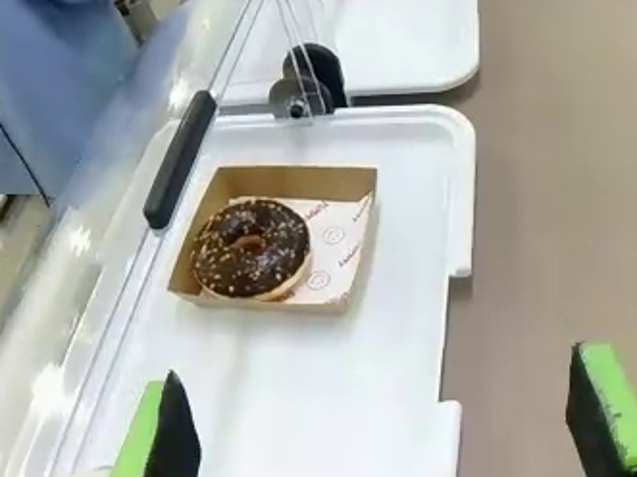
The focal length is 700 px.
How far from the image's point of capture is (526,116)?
0.65m

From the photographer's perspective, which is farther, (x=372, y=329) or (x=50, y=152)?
(x=50, y=152)

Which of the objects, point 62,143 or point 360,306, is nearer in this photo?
point 360,306

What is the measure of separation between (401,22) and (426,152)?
0.747 ft

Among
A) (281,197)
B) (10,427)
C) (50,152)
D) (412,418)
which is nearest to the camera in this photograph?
(10,427)

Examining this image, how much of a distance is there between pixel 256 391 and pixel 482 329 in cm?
16.7

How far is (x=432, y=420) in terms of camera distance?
443 millimetres

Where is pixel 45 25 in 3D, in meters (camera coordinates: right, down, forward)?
(-0.316, -0.241, 0.737)

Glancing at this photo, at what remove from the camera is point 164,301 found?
20.86 inches

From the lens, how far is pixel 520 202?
0.58 meters

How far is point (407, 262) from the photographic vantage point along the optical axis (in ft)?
1.76

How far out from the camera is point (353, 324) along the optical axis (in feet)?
1.65

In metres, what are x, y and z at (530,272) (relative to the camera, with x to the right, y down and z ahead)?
(0.165, 0.028, 0.528)

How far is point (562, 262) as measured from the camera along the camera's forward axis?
531 millimetres

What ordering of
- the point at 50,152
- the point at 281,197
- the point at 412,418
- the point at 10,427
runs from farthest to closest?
1. the point at 50,152
2. the point at 281,197
3. the point at 412,418
4. the point at 10,427

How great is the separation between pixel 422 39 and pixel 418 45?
0.01m

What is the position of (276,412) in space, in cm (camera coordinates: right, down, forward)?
(-2.8, 11.7, 46.0)

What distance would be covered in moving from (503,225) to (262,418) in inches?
9.92

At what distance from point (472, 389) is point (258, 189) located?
254 millimetres

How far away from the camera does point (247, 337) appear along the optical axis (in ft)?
1.65

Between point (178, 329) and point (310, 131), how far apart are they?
0.757 ft

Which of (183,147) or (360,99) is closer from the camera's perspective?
(183,147)

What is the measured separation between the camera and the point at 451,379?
471 mm
